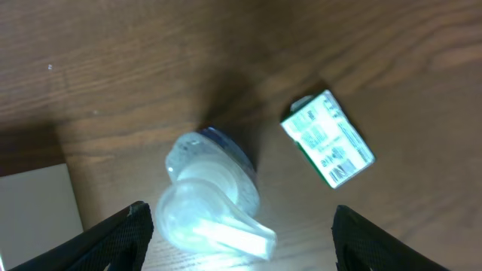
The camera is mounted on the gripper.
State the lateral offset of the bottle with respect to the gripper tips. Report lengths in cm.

1.4 cm to the left.

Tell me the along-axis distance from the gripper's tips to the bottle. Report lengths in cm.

1.6 cm.

